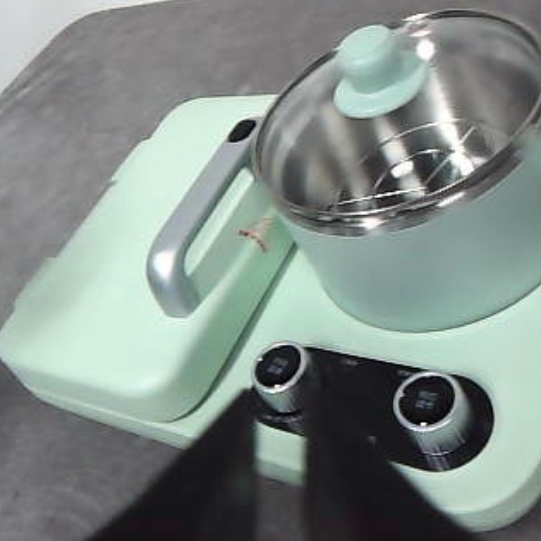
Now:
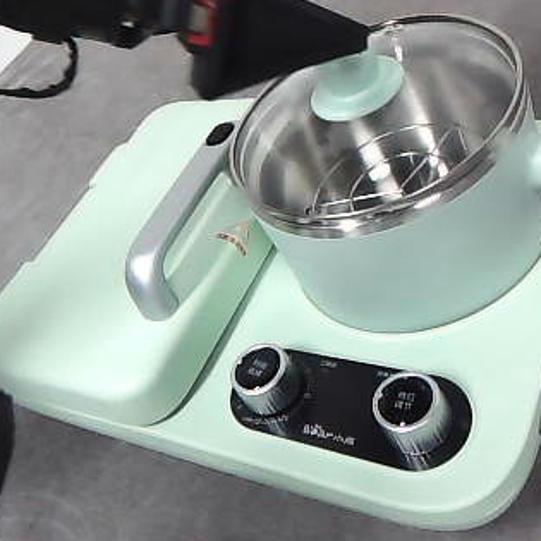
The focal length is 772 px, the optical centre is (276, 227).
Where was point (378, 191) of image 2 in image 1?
[401, 188]
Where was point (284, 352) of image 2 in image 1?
[304, 350]
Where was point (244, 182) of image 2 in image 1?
[266, 179]
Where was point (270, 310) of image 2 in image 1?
[290, 307]
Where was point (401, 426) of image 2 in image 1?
[422, 426]
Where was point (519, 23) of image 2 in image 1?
out of view
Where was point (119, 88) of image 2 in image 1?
[141, 84]
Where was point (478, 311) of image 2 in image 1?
[501, 311]
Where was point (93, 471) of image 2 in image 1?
[113, 466]
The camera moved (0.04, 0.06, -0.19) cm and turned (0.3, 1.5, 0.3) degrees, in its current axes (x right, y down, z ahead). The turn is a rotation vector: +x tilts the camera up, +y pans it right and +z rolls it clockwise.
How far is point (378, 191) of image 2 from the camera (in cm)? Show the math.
Same point in image 1: (401, 188)
Lens distortion: small
Without the rotation = (401, 188) rotated by (-0.3, -1.5, -0.3) degrees = (380, 192)
Parallax in x = 380 - 378 = 2 px, too small to triangulate
Depth ≈ 40.0 cm
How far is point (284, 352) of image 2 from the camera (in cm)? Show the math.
Same point in image 1: (304, 350)
Lens distortion: small
Without the rotation = (304, 350) rotated by (-0.3, -1.5, -0.3) degrees = (284, 354)
Parallax in y = 354 - 352 = 2 px, too small to triangulate
Depth ≈ 41.3 cm
